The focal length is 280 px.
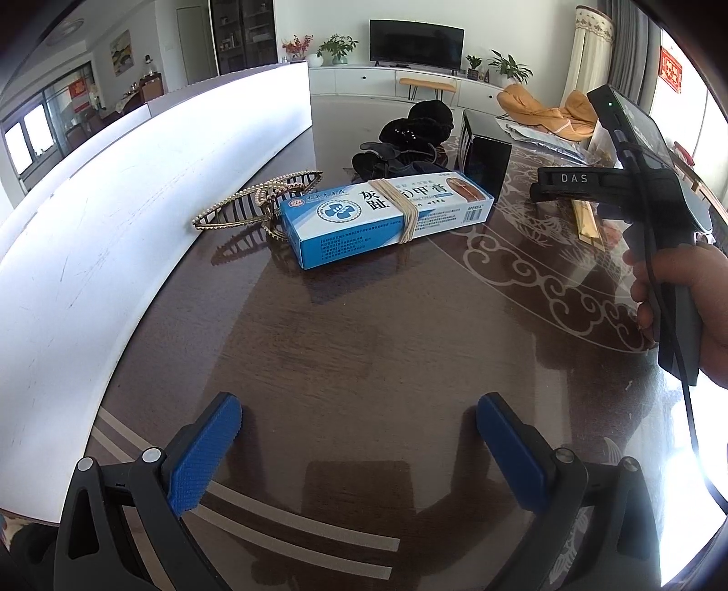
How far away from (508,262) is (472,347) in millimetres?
75

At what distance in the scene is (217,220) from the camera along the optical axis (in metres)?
0.185

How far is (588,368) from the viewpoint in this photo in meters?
0.120

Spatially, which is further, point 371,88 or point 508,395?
point 371,88

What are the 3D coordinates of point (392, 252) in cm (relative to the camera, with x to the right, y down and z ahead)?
(2.2, -3.9, 16.8)

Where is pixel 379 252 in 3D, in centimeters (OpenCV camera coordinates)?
(1.4, -3.8, 16.8)

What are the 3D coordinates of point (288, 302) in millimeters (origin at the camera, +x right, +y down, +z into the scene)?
(-37, -7, 147)

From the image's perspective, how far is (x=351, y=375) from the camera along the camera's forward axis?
0.123 m

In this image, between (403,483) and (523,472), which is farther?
(403,483)

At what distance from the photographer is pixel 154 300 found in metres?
0.149

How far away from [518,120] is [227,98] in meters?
2.066

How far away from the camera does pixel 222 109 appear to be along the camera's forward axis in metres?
0.157

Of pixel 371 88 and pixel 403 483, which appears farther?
pixel 371 88

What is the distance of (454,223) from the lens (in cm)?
17.5

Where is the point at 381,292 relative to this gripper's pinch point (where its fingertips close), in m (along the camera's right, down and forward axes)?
(0.014, -0.047, 0.020)

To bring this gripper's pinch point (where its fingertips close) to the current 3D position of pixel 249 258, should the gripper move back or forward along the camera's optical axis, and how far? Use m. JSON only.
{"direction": "forward", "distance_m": 0.037}

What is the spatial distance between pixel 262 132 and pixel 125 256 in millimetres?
187

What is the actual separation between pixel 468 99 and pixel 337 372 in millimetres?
2888

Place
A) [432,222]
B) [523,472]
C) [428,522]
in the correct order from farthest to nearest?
[432,222] → [428,522] → [523,472]

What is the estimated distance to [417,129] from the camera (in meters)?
0.228

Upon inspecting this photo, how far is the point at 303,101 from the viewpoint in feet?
0.909

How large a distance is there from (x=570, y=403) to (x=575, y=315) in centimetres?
6.4

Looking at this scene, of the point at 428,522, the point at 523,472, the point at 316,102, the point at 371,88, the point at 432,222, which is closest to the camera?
the point at 523,472

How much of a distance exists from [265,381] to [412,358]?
69 millimetres

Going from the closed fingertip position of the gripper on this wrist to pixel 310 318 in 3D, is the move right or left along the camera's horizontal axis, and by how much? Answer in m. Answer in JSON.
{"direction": "left", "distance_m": 0.023}

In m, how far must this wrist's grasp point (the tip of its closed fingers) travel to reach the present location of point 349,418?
0.020

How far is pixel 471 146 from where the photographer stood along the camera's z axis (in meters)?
0.171
